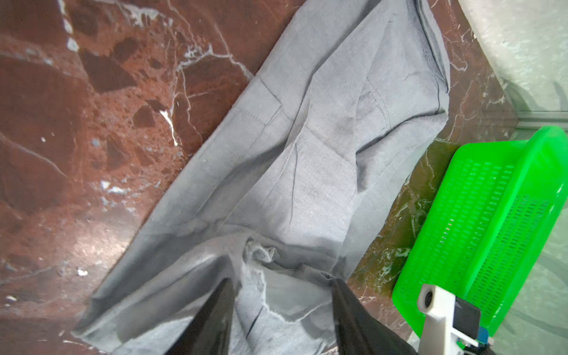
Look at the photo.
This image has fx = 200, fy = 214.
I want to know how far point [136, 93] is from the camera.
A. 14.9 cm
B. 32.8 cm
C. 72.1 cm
A. 14.9 cm
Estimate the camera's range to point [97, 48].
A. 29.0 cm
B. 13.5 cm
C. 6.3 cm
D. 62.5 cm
B. 13.5 cm
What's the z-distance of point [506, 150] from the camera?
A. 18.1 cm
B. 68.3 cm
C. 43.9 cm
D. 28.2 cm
D. 28.2 cm
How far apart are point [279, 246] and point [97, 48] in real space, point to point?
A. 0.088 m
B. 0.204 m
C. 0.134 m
B. 0.204 m
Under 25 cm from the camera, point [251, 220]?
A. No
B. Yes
B. Yes
